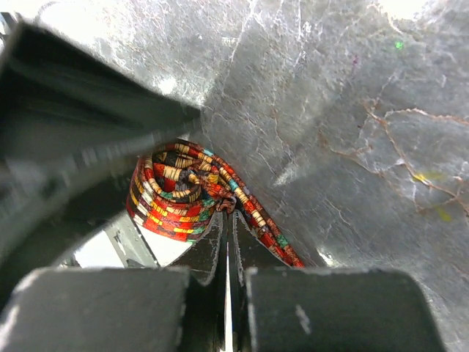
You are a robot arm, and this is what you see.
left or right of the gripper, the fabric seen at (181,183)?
Left
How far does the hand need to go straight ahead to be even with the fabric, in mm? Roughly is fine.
About 8 millimetres
